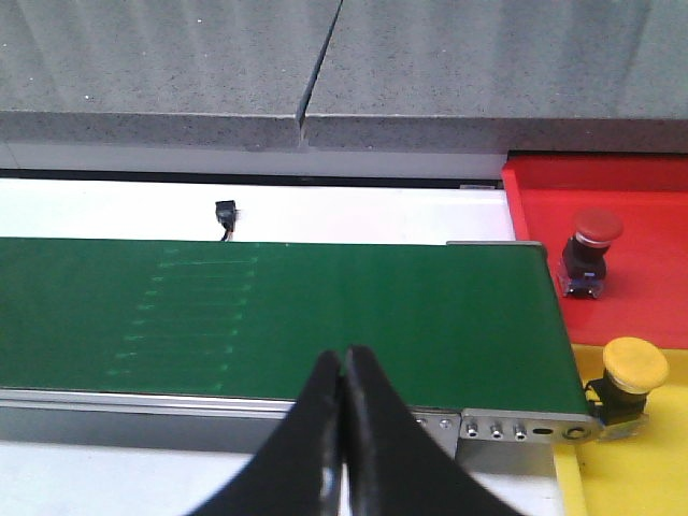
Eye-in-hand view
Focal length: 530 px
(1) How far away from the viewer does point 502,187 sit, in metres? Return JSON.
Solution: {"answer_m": 0.612}
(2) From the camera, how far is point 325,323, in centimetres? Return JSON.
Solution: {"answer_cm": 37.7}
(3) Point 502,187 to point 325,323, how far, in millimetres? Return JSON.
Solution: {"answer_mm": 330}
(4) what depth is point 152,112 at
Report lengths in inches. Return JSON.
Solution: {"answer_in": 22.4}
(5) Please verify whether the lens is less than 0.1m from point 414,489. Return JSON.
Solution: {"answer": true}
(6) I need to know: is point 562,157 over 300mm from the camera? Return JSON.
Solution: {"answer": true}
